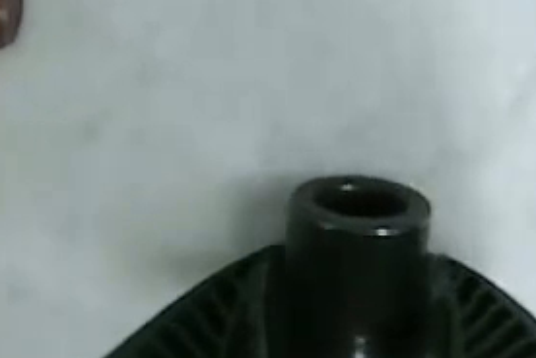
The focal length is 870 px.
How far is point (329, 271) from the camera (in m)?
0.117
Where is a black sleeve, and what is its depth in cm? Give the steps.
Location: (350, 320)
Endpoints: (282, 314), (426, 331)
Span in pixels = sqrt((426 - 282)**2 + (331 - 314)**2) = 145 px
Real span ~ 2.1 cm
Distance from the camera = focal length * real span / span in pixels = 870 * 2.1 / 145 = 12.6 cm
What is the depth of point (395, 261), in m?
0.116
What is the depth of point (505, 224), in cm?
12.8
